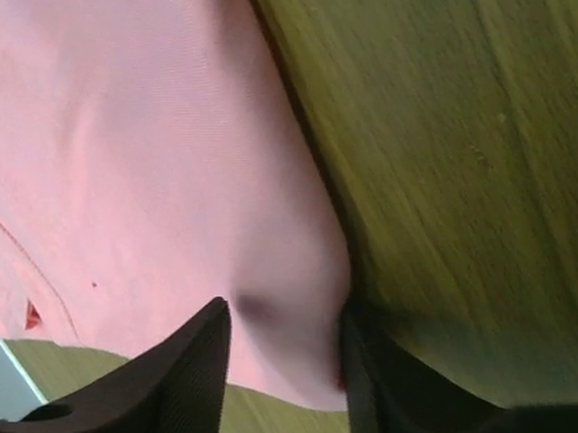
**please estimate depth for the pink shirt @ (111, 111)**
16.9 centimeters

**what depth is the spot at pixel (145, 396) at**
8.0 centimeters

**Measure the spot at pixel (389, 101) to the pink shirt @ (111, 111), straight line.**
9.6 centimeters

